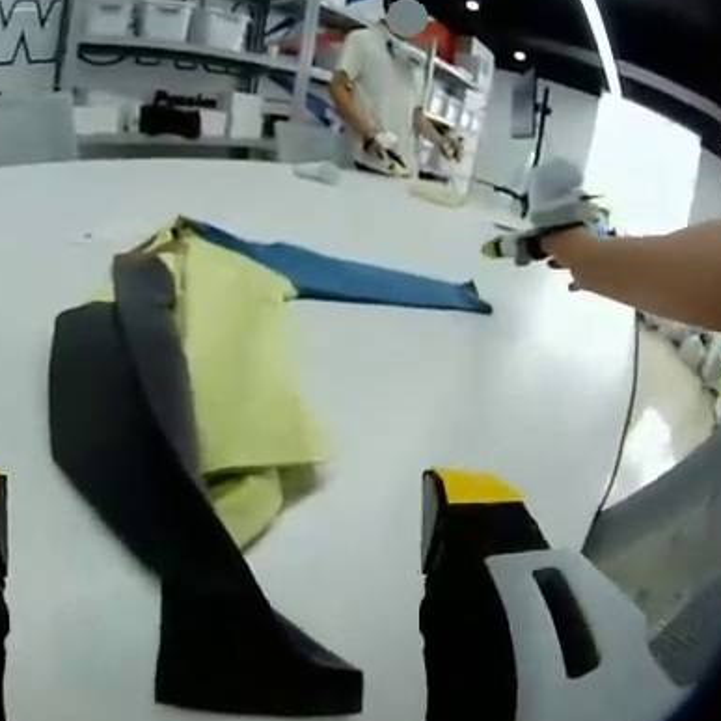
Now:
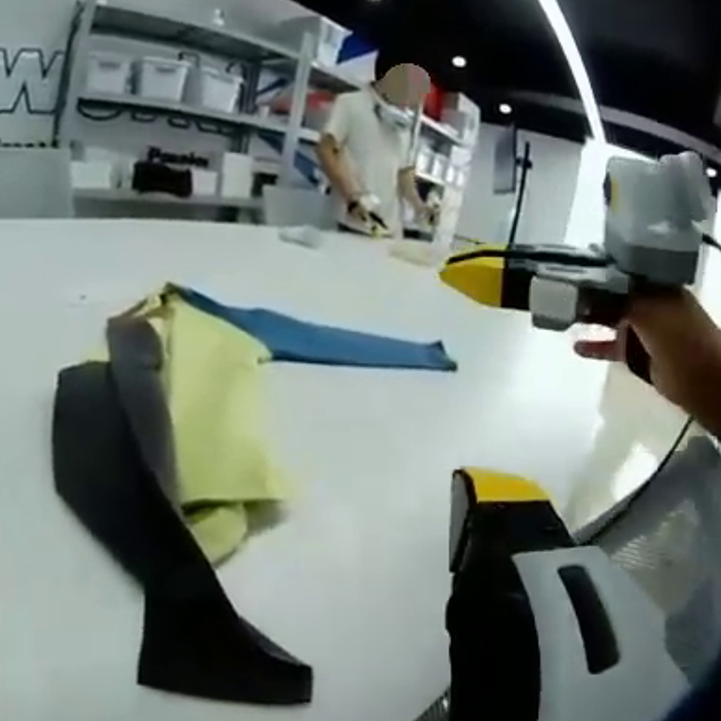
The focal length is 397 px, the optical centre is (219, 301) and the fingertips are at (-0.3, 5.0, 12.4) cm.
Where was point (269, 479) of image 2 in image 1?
[304, 439]
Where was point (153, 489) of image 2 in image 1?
[168, 457]
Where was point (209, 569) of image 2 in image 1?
[237, 555]
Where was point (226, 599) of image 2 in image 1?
[259, 592]
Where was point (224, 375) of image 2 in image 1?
[246, 314]
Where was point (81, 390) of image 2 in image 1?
[82, 335]
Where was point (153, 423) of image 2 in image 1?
[167, 374]
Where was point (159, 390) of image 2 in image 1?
[173, 332]
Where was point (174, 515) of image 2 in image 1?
[194, 488]
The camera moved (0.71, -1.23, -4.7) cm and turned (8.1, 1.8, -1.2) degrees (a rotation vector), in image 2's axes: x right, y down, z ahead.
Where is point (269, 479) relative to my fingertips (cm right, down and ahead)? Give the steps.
Same point in image 1: (304, 439)
Lens distortion: too large to triangulate
Depth ≈ 24.4 cm
Right of the camera ≈ 3.3 cm
Down from the camera ≈ 11.9 cm
Offset = (right, down, depth) - fingertips = (3.3, 11.9, 24.4) - (-0.3, 5.0, 12.4) = (3.6, 6.9, 12.0) cm
Is that point where the fingertips would close? no
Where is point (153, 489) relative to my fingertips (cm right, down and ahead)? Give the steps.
Same point in image 1: (168, 457)
Lens distortion: too large to triangulate
Depth ≈ 21.7 cm
Right of the camera ≈ -4.0 cm
Down from the camera ≈ 11.3 cm
Offset = (right, down, depth) - fingertips = (-4.0, 11.3, 21.7) - (-0.3, 5.0, 12.4) = (-3.7, 6.3, 9.3) cm
Is that point where the fingertips would close? no
